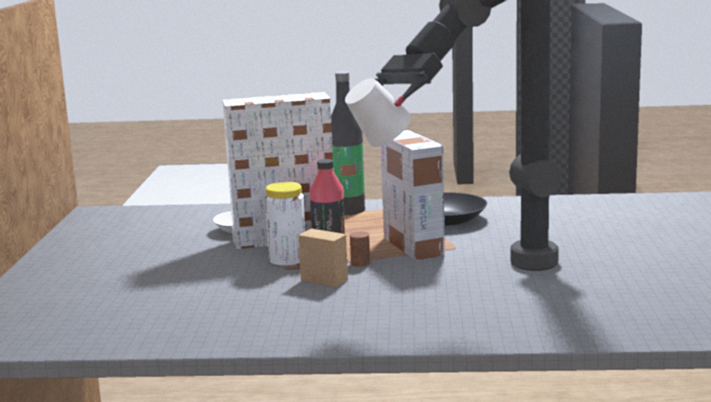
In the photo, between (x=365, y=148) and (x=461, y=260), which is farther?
(x=365, y=148)

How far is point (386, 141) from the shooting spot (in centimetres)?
168.6

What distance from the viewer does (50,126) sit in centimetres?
221.3

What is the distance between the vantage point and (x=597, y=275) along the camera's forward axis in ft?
5.959

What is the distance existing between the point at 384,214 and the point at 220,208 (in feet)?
1.459

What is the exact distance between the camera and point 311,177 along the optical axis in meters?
2.018

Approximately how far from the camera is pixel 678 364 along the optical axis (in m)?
1.513

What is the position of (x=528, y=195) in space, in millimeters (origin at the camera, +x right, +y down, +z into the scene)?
(305, -10, 1833)

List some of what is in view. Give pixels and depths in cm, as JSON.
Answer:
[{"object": "bottle", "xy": [327, 199], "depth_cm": 193.8}, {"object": "box", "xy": [323, 257], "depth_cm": 180.7}]

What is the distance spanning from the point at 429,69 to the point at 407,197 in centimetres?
31.6

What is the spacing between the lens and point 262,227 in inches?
79.74

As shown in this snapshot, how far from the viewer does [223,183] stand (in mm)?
3489

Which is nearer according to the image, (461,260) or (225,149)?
(461,260)

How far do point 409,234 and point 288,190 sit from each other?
0.796ft

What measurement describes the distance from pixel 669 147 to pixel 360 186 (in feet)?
11.816

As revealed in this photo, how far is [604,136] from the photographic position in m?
2.969

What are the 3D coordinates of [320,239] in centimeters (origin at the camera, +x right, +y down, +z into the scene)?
(-6.0, 6.7, 180.1)

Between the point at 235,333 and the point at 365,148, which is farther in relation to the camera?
the point at 365,148
